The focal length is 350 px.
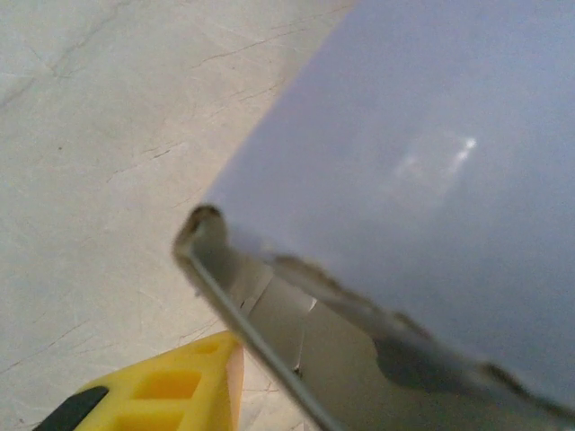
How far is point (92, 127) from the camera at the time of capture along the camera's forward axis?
0.556ft

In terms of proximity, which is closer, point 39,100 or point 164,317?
point 164,317

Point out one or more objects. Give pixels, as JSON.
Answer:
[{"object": "raised panel", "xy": [423, 136]}]

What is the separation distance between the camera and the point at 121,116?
17.3 cm

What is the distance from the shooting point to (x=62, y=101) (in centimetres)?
17.2

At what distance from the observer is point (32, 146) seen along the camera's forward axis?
162 millimetres

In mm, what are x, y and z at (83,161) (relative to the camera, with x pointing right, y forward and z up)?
(-93, 163, 26)

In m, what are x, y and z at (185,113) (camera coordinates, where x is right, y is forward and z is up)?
(-0.049, 0.178, 0.052)

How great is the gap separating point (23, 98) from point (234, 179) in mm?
112

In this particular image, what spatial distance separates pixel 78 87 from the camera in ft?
0.58

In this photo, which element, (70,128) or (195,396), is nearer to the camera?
(195,396)

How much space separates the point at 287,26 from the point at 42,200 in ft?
0.53

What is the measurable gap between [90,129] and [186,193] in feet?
0.19

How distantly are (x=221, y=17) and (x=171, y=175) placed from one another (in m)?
0.11

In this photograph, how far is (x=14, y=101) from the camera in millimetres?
169

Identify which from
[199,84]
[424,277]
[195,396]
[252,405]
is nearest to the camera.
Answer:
[195,396]

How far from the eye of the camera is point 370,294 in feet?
0.36

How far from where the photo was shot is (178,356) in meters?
0.07
